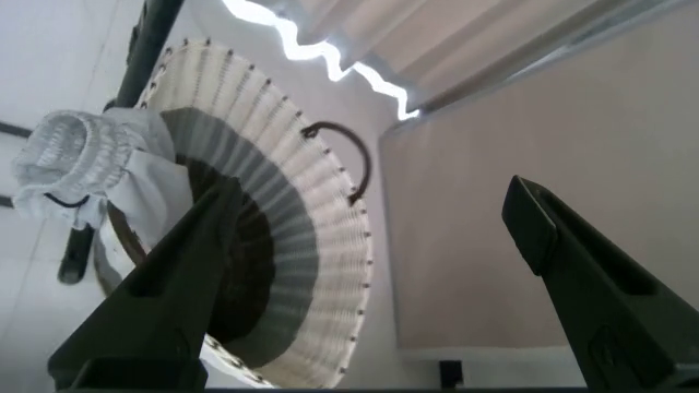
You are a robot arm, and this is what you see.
Depth comparison of pixel column 628, row 198 and pixel column 412, row 336: the farther is pixel column 412, row 336.
Relative to the camera, pixel column 465, row 280 sits at a depth of 105.3 centimeters.
Relative to the camera, pixel column 364, row 266 sits at a depth of 57.1 centimeters.
From the camera's viewpoint, the closer of pixel column 268, row 224 and pixel column 449, row 209 is pixel column 268, row 224.
The actual distance between pixel column 268, row 224 and pixel column 364, row 266 is close to 29.8 centimeters.
Looking through the camera, pixel column 433, row 98 is about 147.7 centimeters away.
